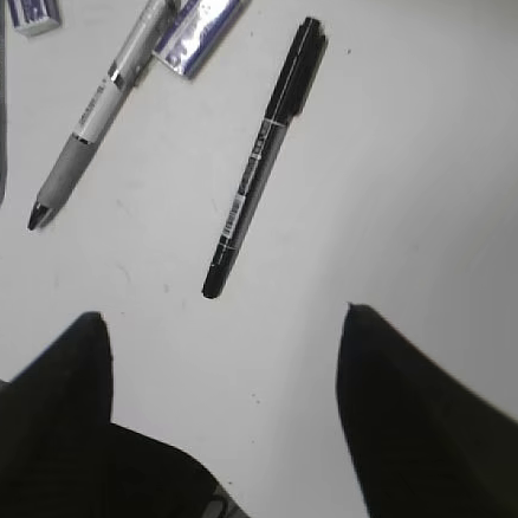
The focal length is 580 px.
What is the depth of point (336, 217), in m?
0.27
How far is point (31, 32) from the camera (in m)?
0.28
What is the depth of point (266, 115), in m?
0.26
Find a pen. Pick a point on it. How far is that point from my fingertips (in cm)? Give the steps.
Where the fingertips would meet: pixel (226, 354), depth ~ 12.1 cm
Pen: pixel (298, 71), depth ~ 25.6 cm
Ahead = object depth - fingertip depth = 25.6 - 12.1 = 13.5 cm
Right of the fingertips ~ 3.1 cm
Down from the fingertips ~ -9.7 cm
Distance = sqrt(ahead**2 + right**2 + down**2) = sqrt(13.5**2 + 3.1**2 + (-9.7)**2) = 16.9 cm
